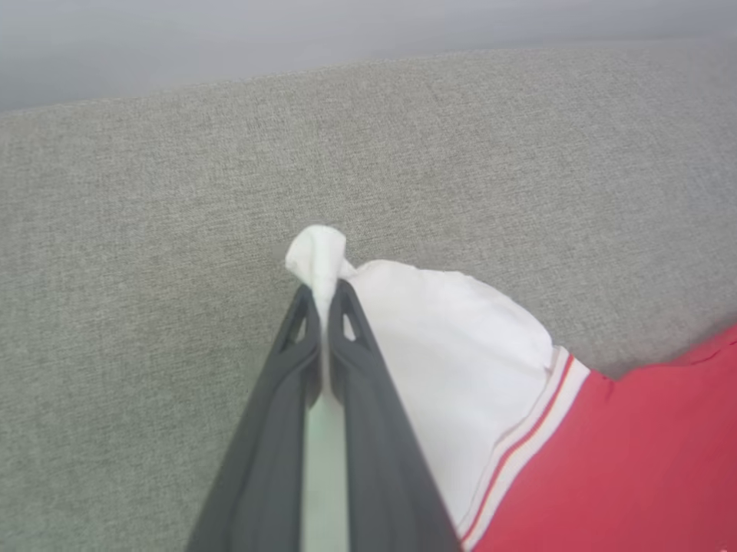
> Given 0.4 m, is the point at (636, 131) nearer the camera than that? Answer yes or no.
Yes.
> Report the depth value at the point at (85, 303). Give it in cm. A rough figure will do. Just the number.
15
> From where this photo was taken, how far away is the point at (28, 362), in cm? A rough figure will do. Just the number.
14
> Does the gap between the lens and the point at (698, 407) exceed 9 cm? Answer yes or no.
Yes.
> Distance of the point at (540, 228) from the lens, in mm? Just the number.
204
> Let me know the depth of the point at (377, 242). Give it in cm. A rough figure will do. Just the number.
19
